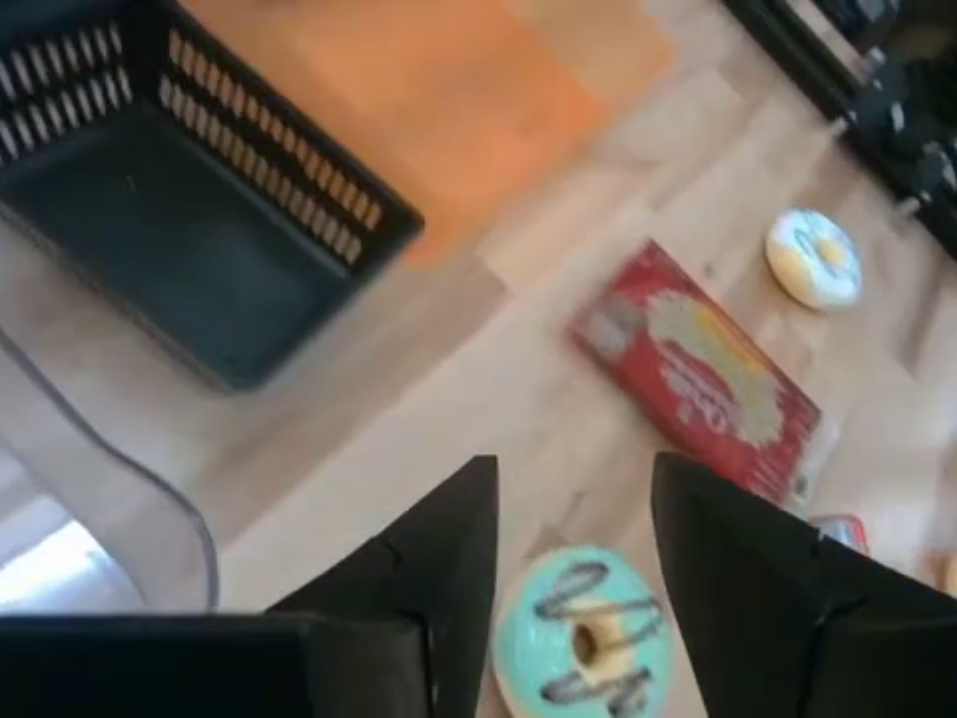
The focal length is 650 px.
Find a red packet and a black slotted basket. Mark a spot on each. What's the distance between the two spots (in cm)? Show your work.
Red packet: at (660, 336), depth ≈ 38.1 cm
Black slotted basket: at (114, 130), depth ≈ 29.0 cm
Gap in the image plane ≈ 28.1 cm
Depth gap = 38.1 − 29.0 = 9.1 cm
Distance = √(gap in the image plane² + depth gap²) = √(28.1² + 9.1²) = 29.5 cm
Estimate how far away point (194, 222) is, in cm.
29.1
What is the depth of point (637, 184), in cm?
46.0
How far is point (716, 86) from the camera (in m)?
0.574
